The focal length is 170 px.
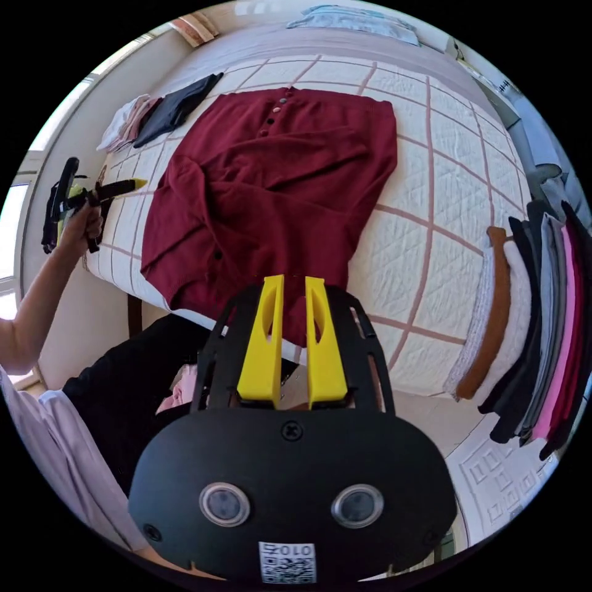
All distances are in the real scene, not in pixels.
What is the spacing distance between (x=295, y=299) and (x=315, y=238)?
9.5 cm

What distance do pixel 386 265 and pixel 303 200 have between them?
159 mm

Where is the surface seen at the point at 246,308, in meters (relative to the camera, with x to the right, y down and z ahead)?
(-0.027, 0.004, 0.092)

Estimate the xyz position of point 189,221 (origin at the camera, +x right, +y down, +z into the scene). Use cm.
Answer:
(-20.2, -15.2, 26.7)

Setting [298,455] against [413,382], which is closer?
[298,455]

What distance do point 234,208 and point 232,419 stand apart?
0.292 metres

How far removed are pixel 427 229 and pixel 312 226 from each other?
0.187 metres

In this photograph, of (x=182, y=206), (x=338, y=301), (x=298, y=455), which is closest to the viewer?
(x=298, y=455)

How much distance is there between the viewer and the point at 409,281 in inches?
9.05

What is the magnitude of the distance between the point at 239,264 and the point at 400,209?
0.899 ft

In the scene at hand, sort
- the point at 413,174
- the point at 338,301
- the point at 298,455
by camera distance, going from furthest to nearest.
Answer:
the point at 413,174
the point at 338,301
the point at 298,455

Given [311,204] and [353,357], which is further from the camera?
[311,204]

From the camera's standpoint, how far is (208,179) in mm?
248

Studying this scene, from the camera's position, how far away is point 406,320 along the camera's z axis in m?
0.237

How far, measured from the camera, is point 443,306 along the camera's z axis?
0.730 ft

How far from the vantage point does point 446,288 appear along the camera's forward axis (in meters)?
0.218

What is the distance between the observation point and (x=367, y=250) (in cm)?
23.6

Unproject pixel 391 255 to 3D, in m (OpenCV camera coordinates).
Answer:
(0.143, -0.070, 0.231)

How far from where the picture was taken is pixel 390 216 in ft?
0.730

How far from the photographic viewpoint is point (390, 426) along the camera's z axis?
4.3 cm

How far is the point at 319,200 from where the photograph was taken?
23.2cm

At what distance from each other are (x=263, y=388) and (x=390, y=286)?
0.240 metres

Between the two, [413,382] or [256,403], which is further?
[413,382]
